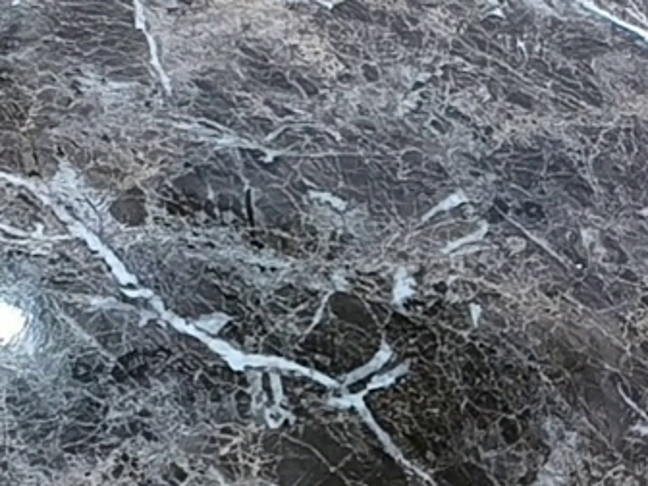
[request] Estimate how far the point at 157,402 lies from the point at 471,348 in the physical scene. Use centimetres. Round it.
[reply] 12 centimetres
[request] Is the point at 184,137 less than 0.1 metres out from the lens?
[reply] no
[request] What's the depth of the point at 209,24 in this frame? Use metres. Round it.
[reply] 0.30 metres
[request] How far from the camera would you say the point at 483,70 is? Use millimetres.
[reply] 300 millimetres
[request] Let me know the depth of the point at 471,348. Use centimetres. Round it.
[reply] 25 centimetres
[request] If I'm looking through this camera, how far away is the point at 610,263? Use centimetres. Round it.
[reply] 27 centimetres
